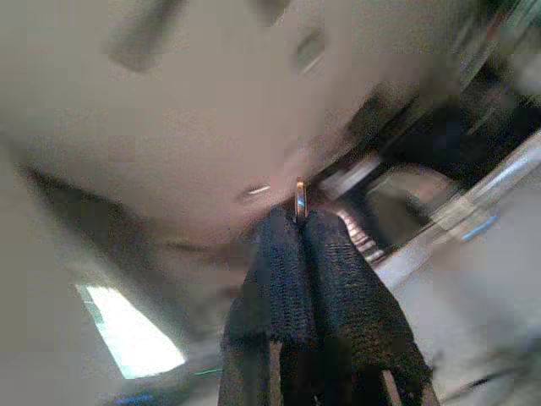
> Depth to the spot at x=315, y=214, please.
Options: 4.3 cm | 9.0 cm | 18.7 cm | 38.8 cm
9.0 cm
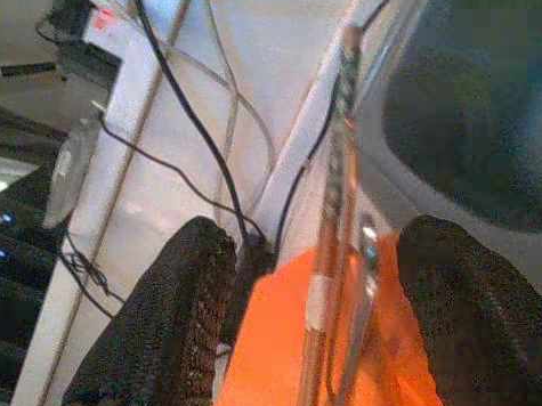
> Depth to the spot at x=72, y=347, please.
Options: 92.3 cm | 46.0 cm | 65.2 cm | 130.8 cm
65.2 cm
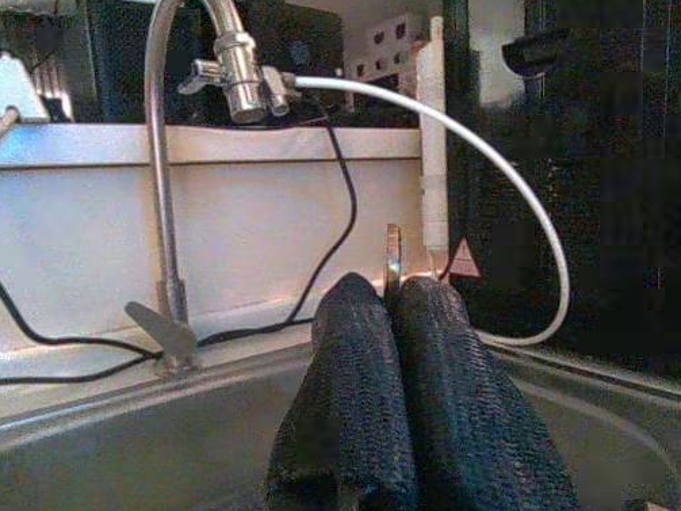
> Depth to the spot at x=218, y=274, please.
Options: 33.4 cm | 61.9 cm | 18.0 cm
61.9 cm
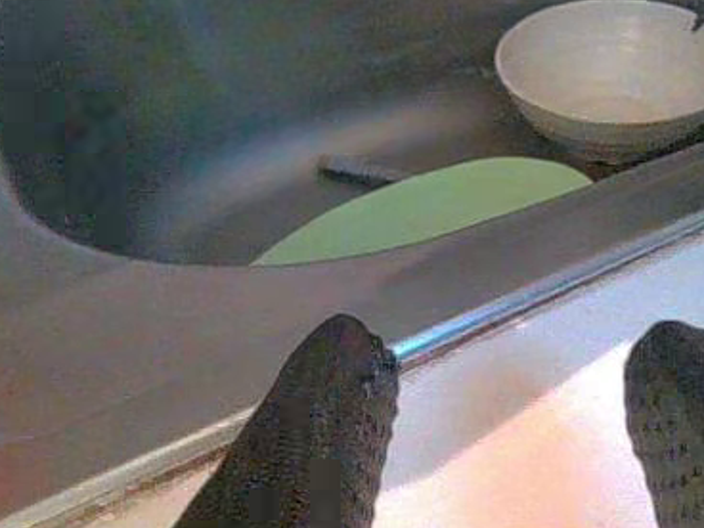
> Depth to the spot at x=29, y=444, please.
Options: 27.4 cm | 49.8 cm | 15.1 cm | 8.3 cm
15.1 cm
